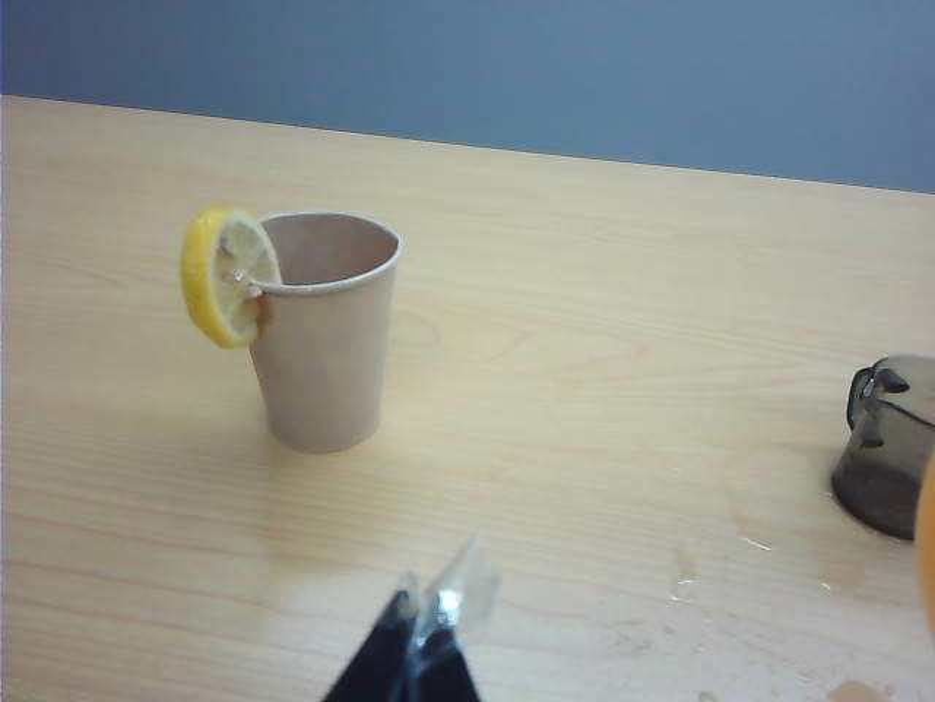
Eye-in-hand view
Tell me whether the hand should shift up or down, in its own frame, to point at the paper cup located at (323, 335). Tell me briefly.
Move the gripper down.
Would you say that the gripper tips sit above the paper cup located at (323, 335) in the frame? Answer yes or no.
No.
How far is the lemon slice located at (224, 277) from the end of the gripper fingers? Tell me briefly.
18.1 centimeters away.
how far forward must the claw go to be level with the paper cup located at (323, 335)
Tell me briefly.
Roughly 17.4 centimeters.
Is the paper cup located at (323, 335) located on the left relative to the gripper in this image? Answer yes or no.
yes
